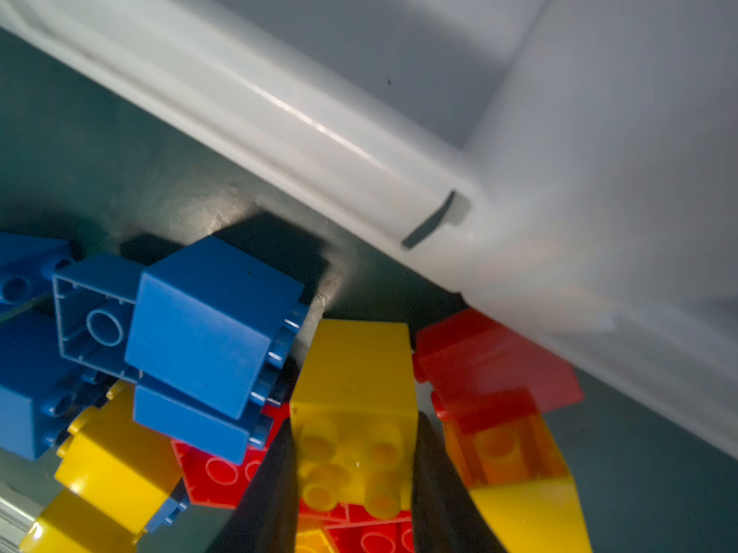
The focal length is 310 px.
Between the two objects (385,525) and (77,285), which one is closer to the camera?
(77,285)

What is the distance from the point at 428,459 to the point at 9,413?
14.5 centimetres

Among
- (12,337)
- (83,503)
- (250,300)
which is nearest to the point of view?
(250,300)

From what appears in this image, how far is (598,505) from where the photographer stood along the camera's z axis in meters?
0.135

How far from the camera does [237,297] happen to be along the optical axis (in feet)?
0.286

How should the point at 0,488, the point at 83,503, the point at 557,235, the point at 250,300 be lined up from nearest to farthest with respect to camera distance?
the point at 557,235 < the point at 250,300 < the point at 83,503 < the point at 0,488

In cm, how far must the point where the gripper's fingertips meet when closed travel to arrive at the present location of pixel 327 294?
4.3

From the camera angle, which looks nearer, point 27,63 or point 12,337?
point 27,63

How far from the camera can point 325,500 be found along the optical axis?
85 mm

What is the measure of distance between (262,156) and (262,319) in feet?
0.140

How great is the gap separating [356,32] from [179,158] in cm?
6.7

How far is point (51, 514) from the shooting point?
129 mm

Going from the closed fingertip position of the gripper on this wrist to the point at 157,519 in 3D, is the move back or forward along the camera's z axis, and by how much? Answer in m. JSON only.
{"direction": "forward", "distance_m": 0.047}

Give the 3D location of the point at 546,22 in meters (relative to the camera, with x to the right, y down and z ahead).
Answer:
(0.042, -0.057, 0.074)

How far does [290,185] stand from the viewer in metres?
0.068

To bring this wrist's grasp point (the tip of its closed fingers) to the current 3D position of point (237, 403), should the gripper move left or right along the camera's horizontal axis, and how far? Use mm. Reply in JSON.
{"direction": "left", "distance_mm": 31}

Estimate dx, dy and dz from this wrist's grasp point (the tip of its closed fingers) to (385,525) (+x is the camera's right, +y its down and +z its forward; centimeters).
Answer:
(1.4, 4.1, 2.4)

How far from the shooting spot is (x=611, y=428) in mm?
121

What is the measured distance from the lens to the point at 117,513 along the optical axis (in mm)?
118

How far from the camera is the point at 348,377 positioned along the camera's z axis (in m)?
0.088

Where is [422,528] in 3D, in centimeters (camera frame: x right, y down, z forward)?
(1.3, 5.9, 8.3)

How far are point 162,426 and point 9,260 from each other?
71mm

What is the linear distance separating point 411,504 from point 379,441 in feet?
0.077

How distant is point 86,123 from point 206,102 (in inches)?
3.02

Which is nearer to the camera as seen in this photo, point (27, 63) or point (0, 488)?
point (27, 63)

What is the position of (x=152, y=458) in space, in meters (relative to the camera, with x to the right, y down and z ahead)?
(-0.080, 0.063, 0.112)

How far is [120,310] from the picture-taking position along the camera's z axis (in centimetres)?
9.7
